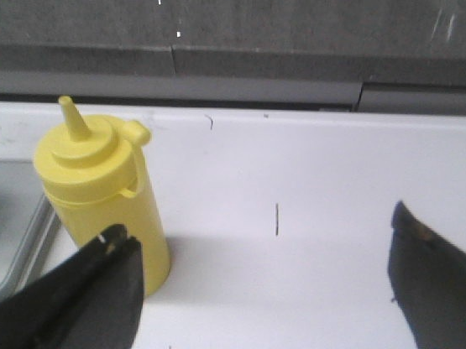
In order to align with the bottle seen at (x=90, y=160), should the arm translate left or right?
Answer:
left
What distance is the bottle seen at (x=90, y=160) from the camera at?
Answer:
0.236 metres
